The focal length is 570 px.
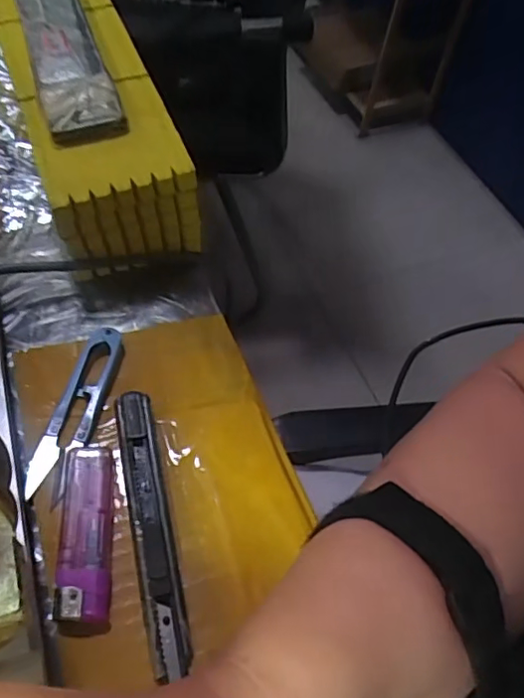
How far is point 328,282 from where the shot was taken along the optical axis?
1457 mm

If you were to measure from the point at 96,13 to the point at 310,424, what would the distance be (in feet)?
1.149

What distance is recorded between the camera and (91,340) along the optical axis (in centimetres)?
32.1

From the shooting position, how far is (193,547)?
0.261 meters

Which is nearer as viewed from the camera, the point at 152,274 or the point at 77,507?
the point at 77,507

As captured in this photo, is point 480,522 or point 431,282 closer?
point 480,522

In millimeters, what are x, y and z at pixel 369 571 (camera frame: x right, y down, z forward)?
(36, 75, 193)

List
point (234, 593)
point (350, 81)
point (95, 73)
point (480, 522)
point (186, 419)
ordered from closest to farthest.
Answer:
point (480, 522), point (234, 593), point (186, 419), point (95, 73), point (350, 81)

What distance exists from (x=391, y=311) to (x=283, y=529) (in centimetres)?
131.6

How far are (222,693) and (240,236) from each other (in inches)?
47.59

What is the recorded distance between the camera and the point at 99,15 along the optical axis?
413 millimetres

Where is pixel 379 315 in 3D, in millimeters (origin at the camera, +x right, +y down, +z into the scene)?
(302, -85, 1528)

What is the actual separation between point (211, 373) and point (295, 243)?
1106mm

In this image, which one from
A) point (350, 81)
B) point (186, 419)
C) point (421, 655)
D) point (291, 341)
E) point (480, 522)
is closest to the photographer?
point (421, 655)

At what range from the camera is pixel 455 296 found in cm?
155.8

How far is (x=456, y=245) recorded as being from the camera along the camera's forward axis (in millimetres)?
1509

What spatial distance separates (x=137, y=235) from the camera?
1.122ft

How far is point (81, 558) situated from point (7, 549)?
119mm

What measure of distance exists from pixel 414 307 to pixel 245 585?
4.466 ft

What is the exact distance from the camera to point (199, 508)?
272 mm

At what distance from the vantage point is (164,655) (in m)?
0.225

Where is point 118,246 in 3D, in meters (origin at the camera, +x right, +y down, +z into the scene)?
(-0.086, -0.061, 0.342)

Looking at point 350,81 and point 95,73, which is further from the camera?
point 350,81
